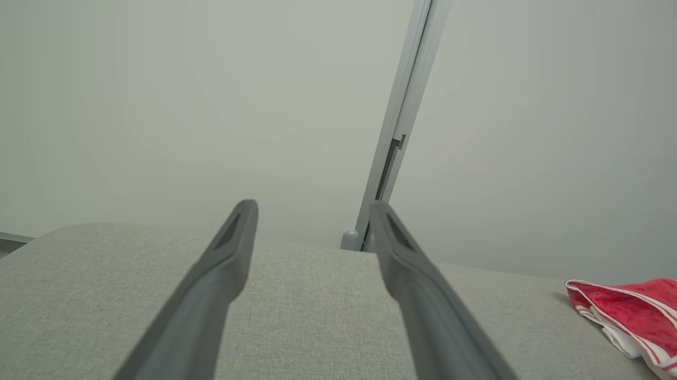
Input: How far away from the viewer does point (276, 268) sit?
a) 342.8 cm
b) 38.0 cm
c) 164.7 cm
d) 79.1 cm
Output: b
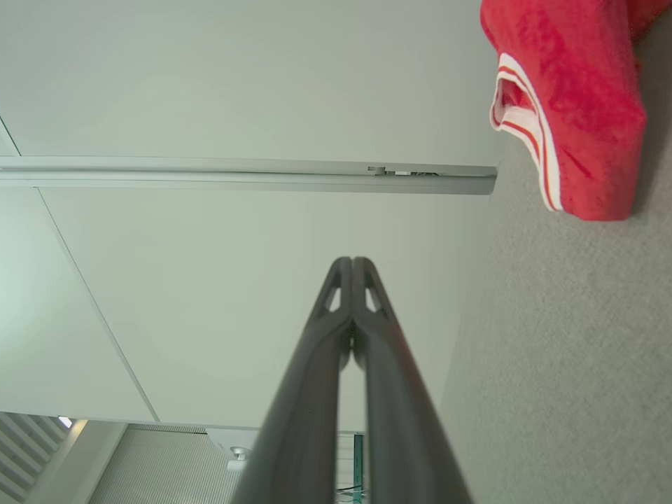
Input: How far away from the viewer does point (567, 118) sit?
a) 16.5 cm
b) 49.5 cm
c) 28.5 cm
Output: a
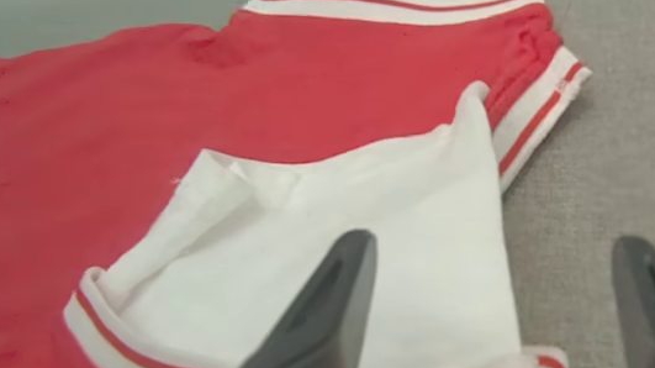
Input: How far away from the viewer does point (568, 314) sit?
a) 25.3 cm
b) 5.9 cm
c) 9.6 cm
d) 15.6 cm
Output: d
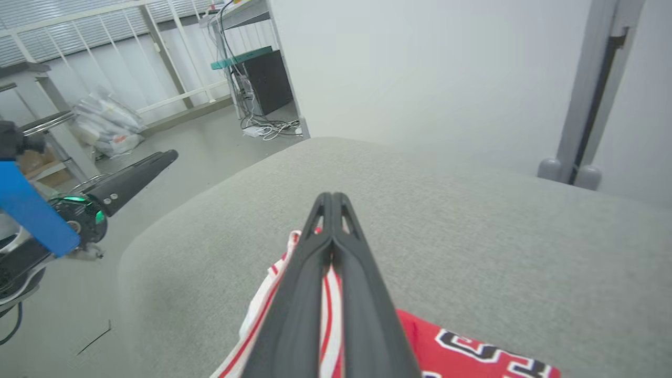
Input: How far away from the viewer does point (200, 303) sit?
a) 27.6 cm
b) 50.1 cm
Output: a
